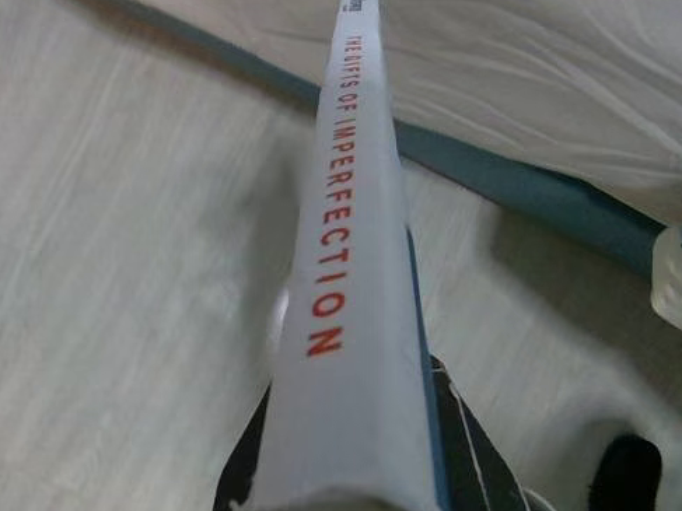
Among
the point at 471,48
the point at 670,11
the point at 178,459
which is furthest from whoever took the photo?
the point at 178,459

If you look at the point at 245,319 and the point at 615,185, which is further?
the point at 245,319

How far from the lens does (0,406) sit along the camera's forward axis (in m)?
0.627

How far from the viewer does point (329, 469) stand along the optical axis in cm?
6.1

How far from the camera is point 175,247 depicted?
2.179ft

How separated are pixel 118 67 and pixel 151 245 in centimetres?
21.6

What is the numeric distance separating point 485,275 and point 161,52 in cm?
46.7

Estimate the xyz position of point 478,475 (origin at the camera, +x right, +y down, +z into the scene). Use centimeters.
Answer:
(1.7, 2.8, 7.2)

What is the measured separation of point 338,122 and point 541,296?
622mm

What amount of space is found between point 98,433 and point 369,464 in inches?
26.23

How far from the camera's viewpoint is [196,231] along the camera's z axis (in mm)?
668

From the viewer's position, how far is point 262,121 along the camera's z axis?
2.233 feet

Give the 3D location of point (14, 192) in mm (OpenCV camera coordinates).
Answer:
(-382, -74, 650)

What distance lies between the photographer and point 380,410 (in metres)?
0.066

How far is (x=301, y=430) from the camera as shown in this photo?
0.217ft

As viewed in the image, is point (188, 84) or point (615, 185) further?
point (188, 84)

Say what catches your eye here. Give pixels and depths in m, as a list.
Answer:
- thick white book (352, 259): 0.079 m

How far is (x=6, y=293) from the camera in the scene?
638 mm
